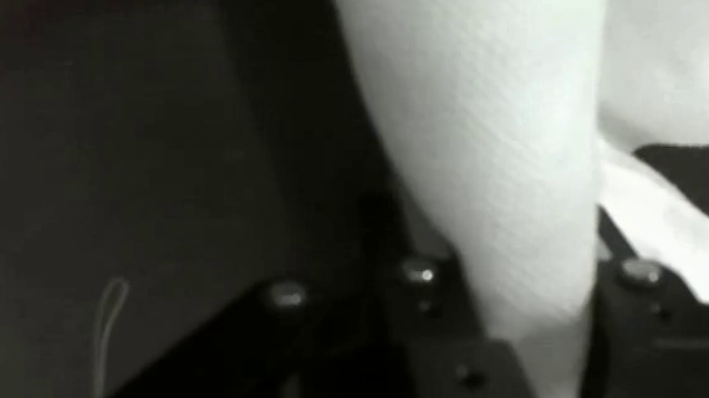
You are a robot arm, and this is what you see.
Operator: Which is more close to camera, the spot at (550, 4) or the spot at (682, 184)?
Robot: spot at (550, 4)
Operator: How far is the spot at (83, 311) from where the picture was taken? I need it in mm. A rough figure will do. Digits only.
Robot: 185
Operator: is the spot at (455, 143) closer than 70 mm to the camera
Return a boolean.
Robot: false
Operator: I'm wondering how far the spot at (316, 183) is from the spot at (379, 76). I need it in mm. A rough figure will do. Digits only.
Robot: 65
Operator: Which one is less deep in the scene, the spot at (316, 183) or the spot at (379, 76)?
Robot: spot at (379, 76)
